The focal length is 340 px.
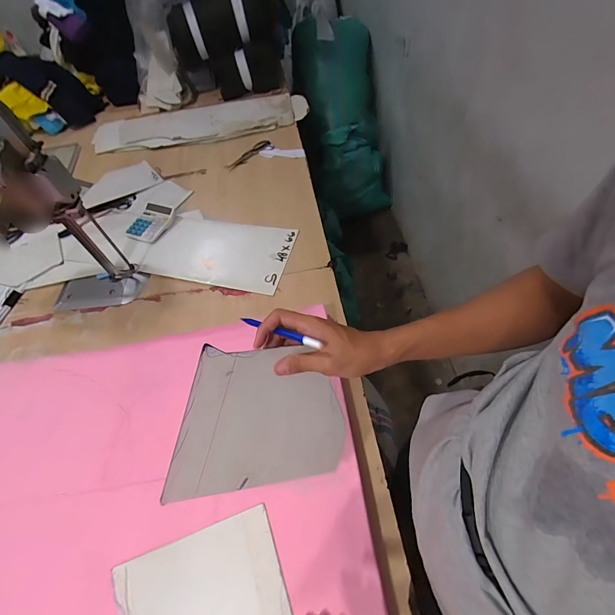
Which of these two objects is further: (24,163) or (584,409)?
(24,163)

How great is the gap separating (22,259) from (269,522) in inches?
39.32

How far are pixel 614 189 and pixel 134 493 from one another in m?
0.79

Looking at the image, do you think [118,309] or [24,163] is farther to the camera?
[118,309]

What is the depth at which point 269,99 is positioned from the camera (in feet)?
4.74

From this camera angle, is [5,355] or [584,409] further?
[5,355]

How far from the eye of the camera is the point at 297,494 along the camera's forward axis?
0.57 m

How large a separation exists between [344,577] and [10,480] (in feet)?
2.08

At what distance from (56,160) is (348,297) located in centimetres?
128.6

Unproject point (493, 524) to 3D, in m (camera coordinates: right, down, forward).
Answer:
(0.172, 0.200, 0.310)

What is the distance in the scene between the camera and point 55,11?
134.7cm

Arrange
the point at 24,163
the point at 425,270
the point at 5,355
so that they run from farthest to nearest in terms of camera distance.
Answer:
the point at 425,270
the point at 5,355
the point at 24,163

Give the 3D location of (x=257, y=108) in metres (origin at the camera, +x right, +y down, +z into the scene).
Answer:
(-0.201, -0.795, 1.342)

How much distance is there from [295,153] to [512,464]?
121.8cm

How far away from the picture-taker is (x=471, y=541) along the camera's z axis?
333 mm

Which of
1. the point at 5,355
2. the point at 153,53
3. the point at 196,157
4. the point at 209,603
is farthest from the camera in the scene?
the point at 153,53

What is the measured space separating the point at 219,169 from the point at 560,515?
1.31 meters

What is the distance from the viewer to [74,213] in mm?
738

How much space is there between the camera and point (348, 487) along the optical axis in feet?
1.89

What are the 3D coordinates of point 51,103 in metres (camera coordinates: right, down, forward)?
(-1.048, -0.836, 1.374)

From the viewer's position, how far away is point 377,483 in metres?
0.62

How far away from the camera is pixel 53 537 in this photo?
0.57 meters

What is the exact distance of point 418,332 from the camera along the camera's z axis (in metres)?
0.41
